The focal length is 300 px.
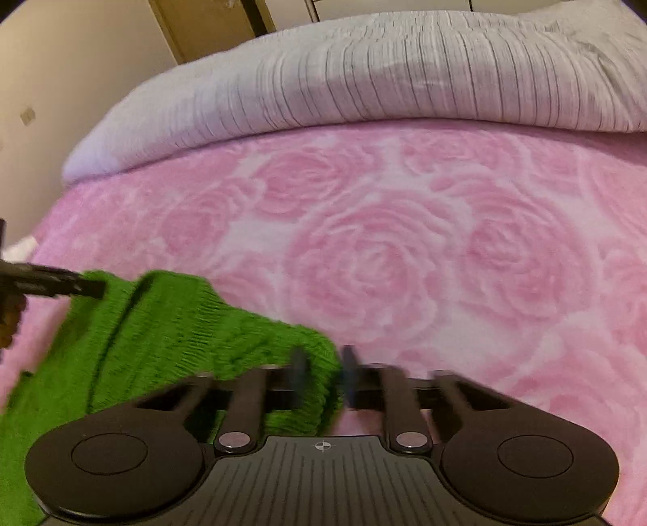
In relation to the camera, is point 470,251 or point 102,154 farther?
point 102,154

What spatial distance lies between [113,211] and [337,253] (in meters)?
0.44

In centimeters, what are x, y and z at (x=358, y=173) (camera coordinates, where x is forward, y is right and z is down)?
(26.8, 3.4, -9.6)

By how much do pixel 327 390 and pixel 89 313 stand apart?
262mm

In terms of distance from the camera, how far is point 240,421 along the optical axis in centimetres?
6.4

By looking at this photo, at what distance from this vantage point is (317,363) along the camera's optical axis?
13.5 cm

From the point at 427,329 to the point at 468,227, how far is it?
0.09 m

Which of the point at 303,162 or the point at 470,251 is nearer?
the point at 470,251

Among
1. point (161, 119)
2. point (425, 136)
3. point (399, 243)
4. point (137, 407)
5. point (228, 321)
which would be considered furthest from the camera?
point (161, 119)

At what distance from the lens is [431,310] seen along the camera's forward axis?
166 millimetres

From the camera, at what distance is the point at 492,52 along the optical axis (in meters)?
0.21

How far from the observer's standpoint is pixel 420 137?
28.1 cm

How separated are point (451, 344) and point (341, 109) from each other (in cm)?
29.1

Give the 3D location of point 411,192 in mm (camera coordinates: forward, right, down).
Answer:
(233, 73, -69)

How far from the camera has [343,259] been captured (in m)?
0.21

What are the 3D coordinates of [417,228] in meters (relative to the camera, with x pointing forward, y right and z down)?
(0.208, 0.068, -0.035)

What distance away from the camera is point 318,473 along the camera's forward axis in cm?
4.8

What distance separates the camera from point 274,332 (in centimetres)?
15.3

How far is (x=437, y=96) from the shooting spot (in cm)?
25.6

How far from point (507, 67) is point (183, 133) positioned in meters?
0.48

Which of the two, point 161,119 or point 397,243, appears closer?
point 397,243

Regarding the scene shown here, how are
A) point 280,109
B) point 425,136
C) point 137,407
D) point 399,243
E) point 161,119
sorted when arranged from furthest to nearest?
point 161,119 > point 280,109 > point 425,136 > point 399,243 > point 137,407

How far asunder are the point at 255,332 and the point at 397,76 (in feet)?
0.94
